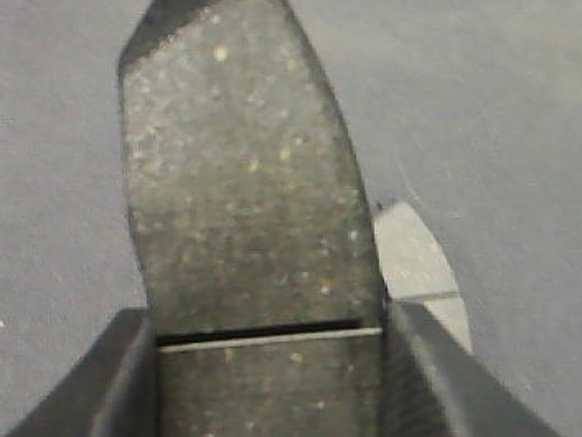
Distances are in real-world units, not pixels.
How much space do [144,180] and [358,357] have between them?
0.039m

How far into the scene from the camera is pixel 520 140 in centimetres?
43.1

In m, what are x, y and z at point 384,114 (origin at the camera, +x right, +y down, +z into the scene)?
(0.050, -0.055, 0.430)

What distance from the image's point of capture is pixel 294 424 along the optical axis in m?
0.120

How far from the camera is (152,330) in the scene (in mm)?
116

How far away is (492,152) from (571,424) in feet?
0.455

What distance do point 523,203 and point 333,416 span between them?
0.314 meters

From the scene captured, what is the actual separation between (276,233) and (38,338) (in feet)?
0.863

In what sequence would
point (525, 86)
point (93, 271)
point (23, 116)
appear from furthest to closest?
point (525, 86), point (23, 116), point (93, 271)

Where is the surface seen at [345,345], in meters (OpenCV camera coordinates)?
(0.008, 0.018, 0.118)

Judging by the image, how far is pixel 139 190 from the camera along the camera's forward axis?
0.115 m

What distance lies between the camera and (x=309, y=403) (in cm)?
11.9

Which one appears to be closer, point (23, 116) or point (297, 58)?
point (297, 58)

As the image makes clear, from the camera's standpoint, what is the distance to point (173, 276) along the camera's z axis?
0.116m

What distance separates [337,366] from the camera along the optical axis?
0.118 m

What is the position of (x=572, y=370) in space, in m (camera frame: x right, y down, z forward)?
(0.124, 0.067, 0.372)

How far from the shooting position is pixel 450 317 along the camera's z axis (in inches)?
14.20

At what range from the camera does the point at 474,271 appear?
0.390 meters

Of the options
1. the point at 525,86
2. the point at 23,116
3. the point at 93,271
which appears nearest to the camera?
the point at 93,271

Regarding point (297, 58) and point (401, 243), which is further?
point (401, 243)

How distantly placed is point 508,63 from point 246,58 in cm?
37.4

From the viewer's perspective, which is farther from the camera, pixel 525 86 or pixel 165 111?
pixel 525 86
